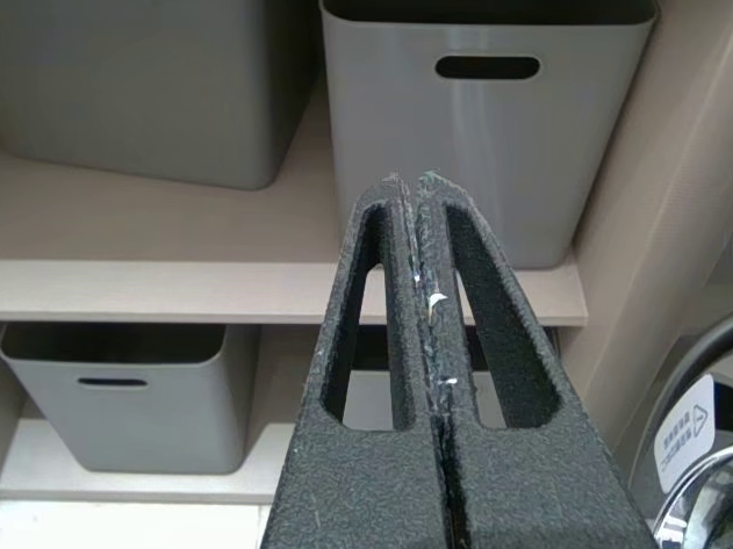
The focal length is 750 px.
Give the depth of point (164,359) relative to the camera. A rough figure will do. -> It's about 100 centimetres away.
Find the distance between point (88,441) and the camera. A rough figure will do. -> About 99 centimetres.
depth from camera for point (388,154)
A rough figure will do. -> About 65 centimetres from the camera.
